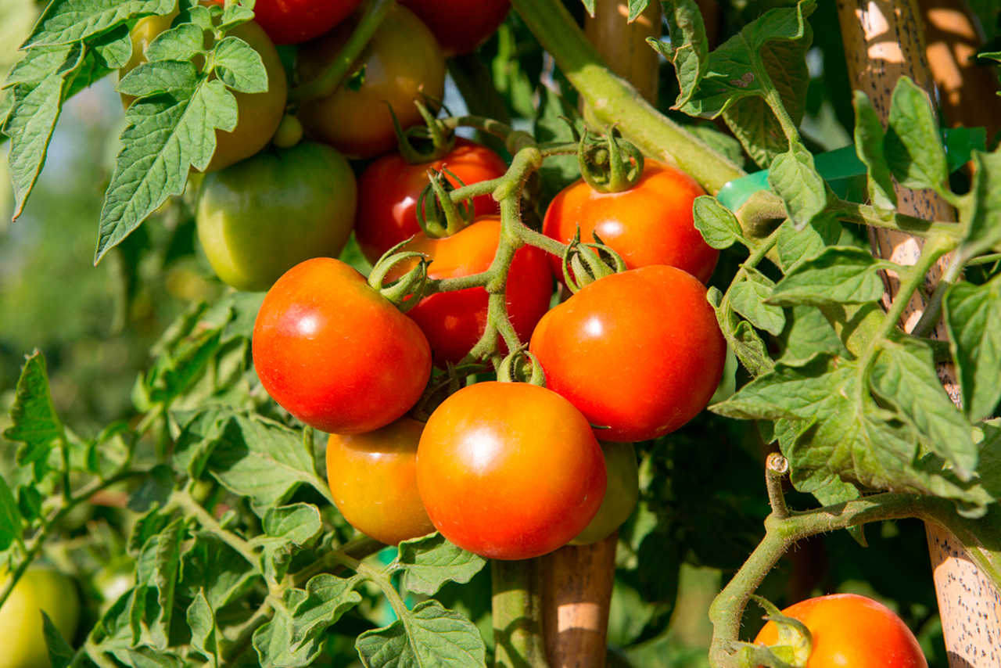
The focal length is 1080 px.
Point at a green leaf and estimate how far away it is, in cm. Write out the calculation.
Position in the image: (160, 141)
Edges: (96, 261), (196, 71)
Apparent size = √((196 − 96)² + (261 − 71)²) = 215 px
Actual size ≈ 7.2 cm
Depth = focal length × actual size ÷ apparent size = 1080 × 7.2 ÷ 215 = 36.2 cm
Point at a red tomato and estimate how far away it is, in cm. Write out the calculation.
Position in the image: (633, 352)
Edges: (539, 360), (725, 343)
Apparent size = √((725 − 539)² + (360 − 343)²) = 187 px
Actual size ≈ 6.2 cm
Depth = focal length × actual size ÷ apparent size = 1080 × 6.2 ÷ 187 = 35.8 cm
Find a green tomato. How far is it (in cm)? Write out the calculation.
Position in the image: (275, 213)
Edges: (206, 250), (353, 174)
Apparent size = √((353 − 206)² + (250 − 174)²) = 165 px
Actual size ≈ 6.9 cm
Depth = focal length × actual size ÷ apparent size = 1080 × 6.9 ÷ 165 = 45.2 cm
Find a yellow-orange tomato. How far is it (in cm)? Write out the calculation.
Position in the image: (379, 481)
Edges: (365, 432), (396, 543)
Apparent size = √((396 − 365)² + (543 − 432)²) = 115 px
Actual size ≈ 4.2 cm
Depth = focal length × actual size ÷ apparent size = 1080 × 4.2 ÷ 115 = 39.4 cm
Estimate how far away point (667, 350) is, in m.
0.36
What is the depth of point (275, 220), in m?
0.44
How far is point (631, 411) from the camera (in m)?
0.36
